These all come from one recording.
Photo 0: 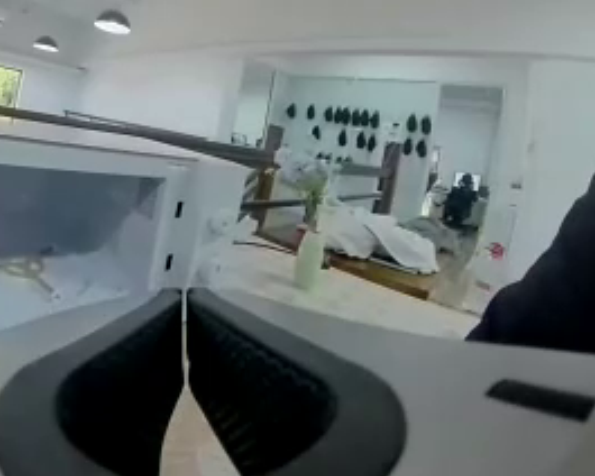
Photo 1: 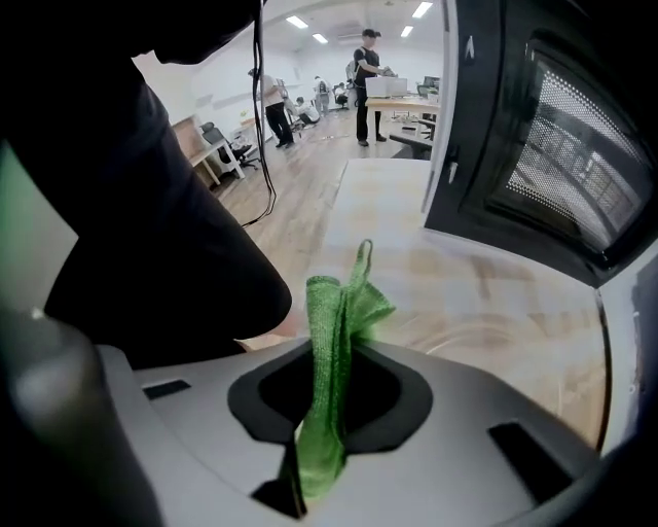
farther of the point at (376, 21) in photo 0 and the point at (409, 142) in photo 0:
point at (409, 142) in photo 0
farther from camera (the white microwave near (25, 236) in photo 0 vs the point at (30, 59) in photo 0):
point at (30, 59) in photo 0
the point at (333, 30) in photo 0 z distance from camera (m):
3.32
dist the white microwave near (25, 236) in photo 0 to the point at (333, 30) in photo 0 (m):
3.75
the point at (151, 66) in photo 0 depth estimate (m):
4.51
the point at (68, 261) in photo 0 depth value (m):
0.48
